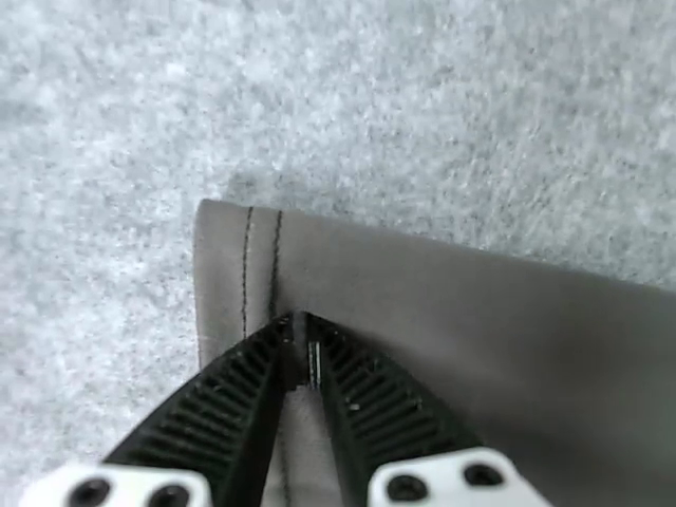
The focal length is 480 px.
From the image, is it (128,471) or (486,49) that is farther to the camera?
(486,49)

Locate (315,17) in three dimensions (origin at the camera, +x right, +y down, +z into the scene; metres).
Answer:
(-0.002, -0.051, 0.106)

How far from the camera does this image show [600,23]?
0.11m

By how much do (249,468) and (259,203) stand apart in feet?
0.19

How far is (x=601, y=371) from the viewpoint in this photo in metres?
0.12

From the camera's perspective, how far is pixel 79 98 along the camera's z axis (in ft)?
0.36

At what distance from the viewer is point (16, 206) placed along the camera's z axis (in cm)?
11.6

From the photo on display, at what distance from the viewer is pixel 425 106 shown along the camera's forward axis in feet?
0.36

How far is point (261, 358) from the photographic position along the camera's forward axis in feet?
0.35

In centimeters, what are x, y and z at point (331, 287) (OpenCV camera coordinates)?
(0.1, 1.0, 11.7)

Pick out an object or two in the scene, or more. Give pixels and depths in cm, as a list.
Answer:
- shirt (444, 318): 11.6 cm

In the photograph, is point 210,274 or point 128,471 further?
point 210,274

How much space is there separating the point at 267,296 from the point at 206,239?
0.02m

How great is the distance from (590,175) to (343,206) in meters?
0.06

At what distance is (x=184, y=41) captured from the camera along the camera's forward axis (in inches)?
4.24

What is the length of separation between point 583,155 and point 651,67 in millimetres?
24

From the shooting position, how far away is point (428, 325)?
117 mm
